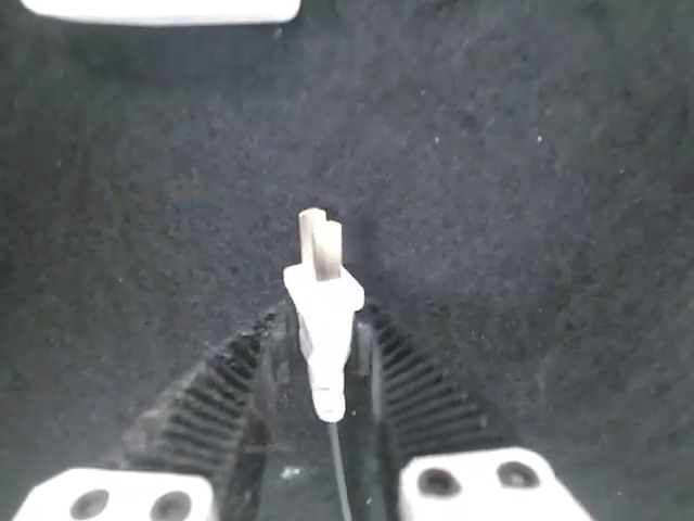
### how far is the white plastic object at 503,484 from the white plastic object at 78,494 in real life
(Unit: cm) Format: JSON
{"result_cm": 6.2}

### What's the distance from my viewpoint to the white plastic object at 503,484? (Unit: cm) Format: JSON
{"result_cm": 7.5}

